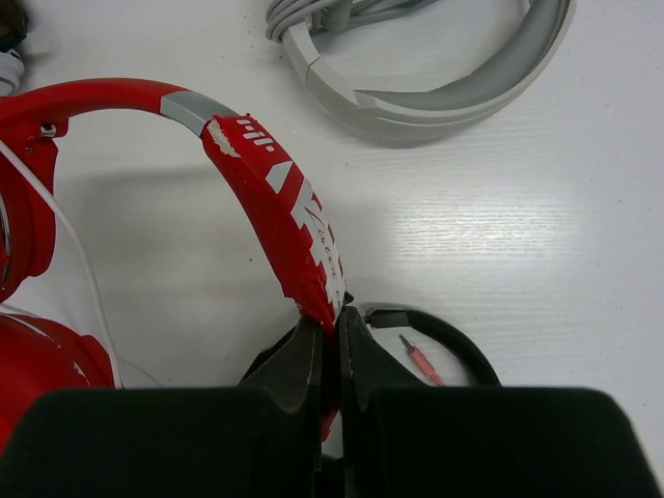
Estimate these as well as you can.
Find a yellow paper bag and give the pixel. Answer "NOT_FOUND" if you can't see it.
NOT_FOUND
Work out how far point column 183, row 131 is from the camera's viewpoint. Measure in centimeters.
30.8
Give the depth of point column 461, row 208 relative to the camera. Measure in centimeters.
29.5
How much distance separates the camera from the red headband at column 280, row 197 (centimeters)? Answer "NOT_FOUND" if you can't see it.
11.1
